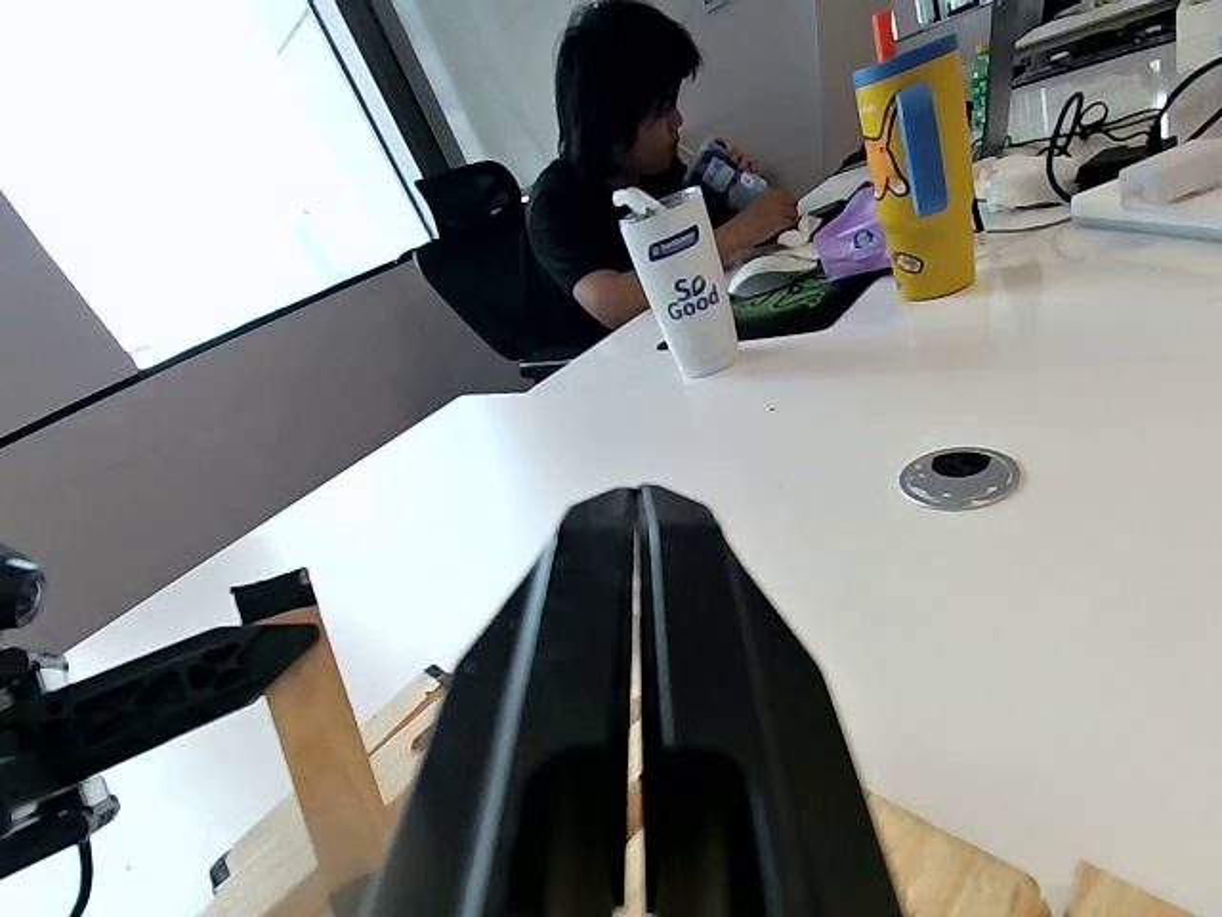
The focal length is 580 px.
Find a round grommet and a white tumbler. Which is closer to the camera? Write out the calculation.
Round grommet: at (957, 478), depth ≈ 31.6 cm
White tumbler: at (673, 247), depth ≈ 54.7 cm
Comparison: 31.6 < 54.7
Closer: round grommet
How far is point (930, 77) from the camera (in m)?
0.45
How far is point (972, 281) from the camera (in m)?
0.55
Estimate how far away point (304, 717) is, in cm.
20.6
